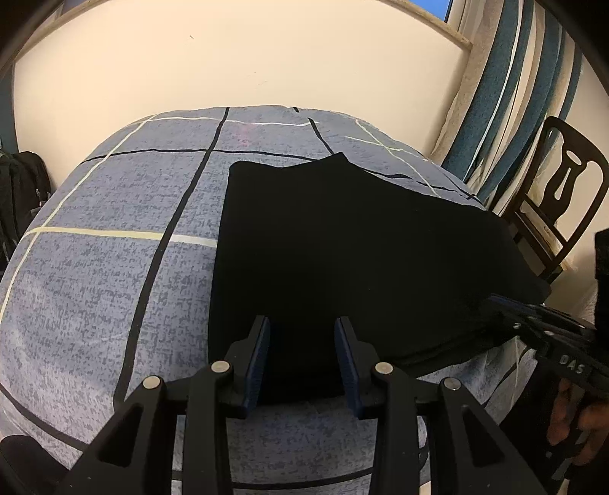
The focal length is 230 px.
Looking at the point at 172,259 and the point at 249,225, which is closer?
the point at 172,259

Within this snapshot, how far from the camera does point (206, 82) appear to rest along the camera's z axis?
1.497 feet

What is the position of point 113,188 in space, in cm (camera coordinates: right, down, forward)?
(-19.1, -7.6, 17.4)

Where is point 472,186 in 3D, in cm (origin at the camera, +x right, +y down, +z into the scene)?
(63.8, -28.1, 66.8)

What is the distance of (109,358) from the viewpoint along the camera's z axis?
8.7cm

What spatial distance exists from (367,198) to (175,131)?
302mm

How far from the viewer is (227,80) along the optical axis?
0.466 metres

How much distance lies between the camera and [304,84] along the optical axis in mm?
512

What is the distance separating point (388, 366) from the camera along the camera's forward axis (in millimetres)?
77

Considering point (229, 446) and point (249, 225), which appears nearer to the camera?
point (229, 446)

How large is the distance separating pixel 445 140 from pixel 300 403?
2.631ft

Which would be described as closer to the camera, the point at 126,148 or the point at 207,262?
the point at 207,262

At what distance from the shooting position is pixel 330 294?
141 millimetres

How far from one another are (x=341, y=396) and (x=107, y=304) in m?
0.146

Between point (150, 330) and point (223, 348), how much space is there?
0.142 feet

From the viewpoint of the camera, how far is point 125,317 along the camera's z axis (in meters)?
0.105

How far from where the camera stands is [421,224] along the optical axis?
213mm

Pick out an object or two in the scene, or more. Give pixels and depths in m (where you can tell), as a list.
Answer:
- blue checked bedcover [114, 266]: 0.123 m
- black pants [342, 243]: 0.169 m
- cream wall [248, 56]
- dark chair [563, 182]
